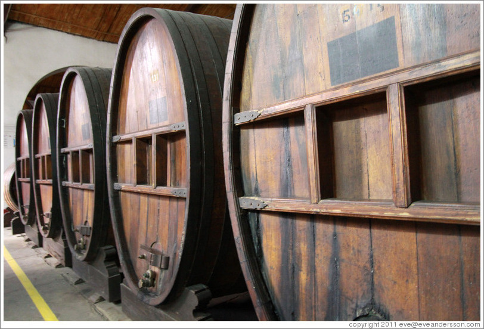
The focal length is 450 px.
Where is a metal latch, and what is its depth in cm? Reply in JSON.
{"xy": [155, 257], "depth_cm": 406.2}
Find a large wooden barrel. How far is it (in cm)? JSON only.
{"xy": [356, 161], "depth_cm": 254.1}
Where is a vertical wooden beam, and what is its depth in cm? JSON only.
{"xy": [399, 146], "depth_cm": 223.9}
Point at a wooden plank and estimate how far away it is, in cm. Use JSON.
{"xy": [378, 83], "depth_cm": 230.8}
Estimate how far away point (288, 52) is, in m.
2.807
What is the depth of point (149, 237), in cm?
435.4
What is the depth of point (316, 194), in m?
2.595
